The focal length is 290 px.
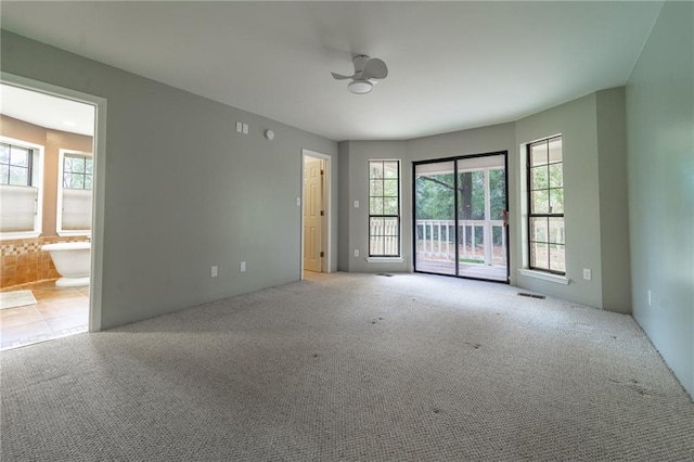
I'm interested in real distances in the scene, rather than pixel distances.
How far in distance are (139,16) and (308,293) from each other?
3163 mm

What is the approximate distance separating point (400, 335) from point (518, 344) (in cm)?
94

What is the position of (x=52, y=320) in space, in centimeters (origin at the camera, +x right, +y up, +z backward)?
(-293, -89, -287)

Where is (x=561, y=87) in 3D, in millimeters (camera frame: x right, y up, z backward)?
(2339, 1569, -3145)

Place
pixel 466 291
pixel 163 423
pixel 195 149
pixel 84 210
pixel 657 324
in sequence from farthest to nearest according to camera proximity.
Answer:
pixel 84 210, pixel 466 291, pixel 195 149, pixel 657 324, pixel 163 423

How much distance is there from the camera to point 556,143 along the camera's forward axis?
3.81 meters

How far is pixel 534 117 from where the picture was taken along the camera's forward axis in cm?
397

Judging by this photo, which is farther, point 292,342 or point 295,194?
point 295,194

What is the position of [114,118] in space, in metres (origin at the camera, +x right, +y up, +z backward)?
(-2.18, 1.05, -2.70)

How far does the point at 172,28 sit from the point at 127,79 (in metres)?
1.03

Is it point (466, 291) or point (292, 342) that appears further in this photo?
point (466, 291)

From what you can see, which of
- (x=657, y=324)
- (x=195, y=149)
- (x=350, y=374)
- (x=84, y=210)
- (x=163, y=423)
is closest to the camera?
(x=163, y=423)

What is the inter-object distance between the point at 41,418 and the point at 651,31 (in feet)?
15.2

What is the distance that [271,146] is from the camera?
167 inches

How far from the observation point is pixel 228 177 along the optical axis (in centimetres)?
367

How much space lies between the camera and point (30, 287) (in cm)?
406

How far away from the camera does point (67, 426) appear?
140cm

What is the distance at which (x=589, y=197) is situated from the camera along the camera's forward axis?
333cm

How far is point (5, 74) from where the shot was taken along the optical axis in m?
2.17

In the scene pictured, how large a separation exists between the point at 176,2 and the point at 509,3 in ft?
7.19

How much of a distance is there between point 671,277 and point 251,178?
4.18 meters

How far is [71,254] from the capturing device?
435 centimetres

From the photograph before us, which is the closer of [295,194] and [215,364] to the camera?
[215,364]
